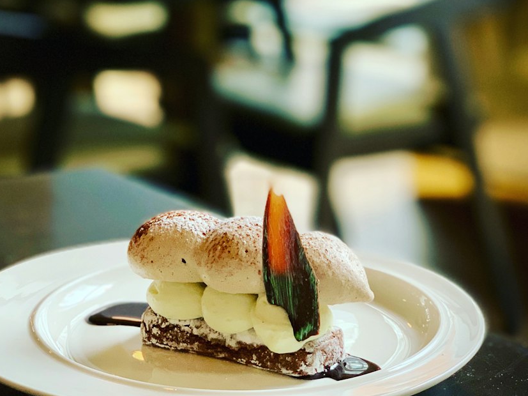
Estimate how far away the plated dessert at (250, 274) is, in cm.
56.8
